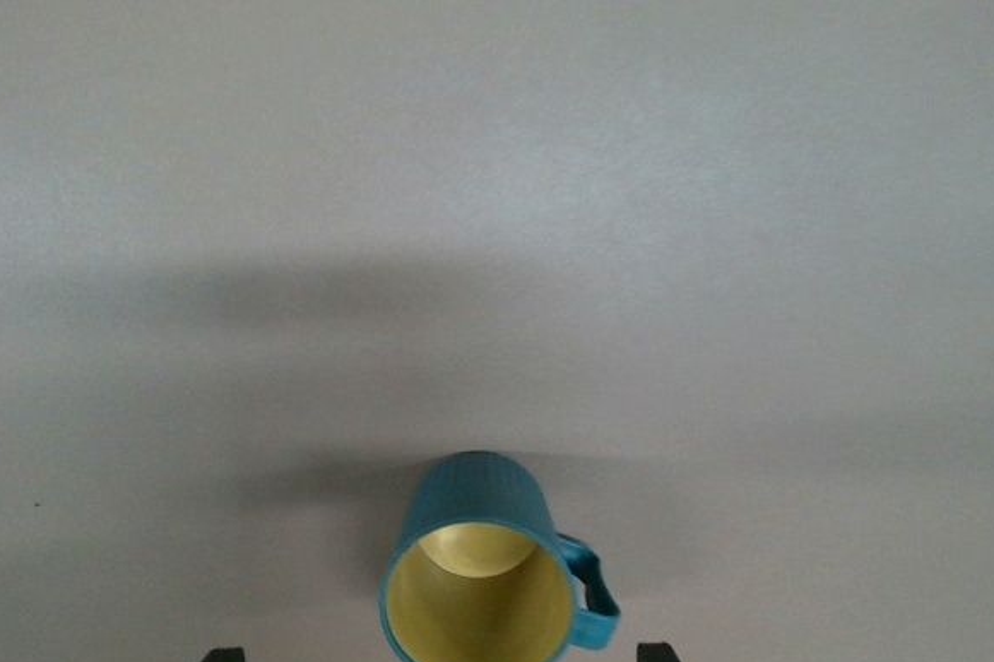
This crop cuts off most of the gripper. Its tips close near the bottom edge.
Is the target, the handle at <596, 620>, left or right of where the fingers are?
right

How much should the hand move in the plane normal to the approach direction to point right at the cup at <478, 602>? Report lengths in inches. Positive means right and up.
(0.3, -2.6)

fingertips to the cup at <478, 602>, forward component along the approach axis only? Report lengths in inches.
7.4

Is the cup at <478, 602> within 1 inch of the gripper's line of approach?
no

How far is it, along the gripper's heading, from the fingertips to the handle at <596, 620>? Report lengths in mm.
127

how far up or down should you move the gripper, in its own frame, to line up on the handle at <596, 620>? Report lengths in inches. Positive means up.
-1.9

